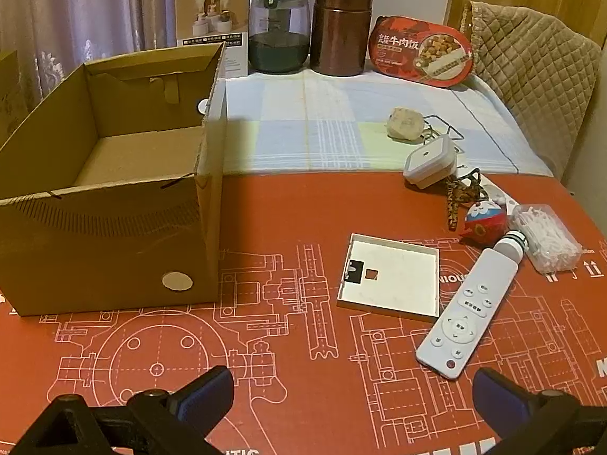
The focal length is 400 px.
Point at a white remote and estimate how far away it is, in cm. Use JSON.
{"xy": [464, 311], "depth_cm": 32.8}
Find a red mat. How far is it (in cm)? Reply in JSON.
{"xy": [311, 371], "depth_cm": 29.0}
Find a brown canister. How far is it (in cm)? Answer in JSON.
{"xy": [342, 27], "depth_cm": 62.8}
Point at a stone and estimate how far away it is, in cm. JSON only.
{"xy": [407, 123], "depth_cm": 52.7}
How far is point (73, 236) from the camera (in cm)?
23.1
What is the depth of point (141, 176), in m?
0.427
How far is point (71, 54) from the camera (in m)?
1.163
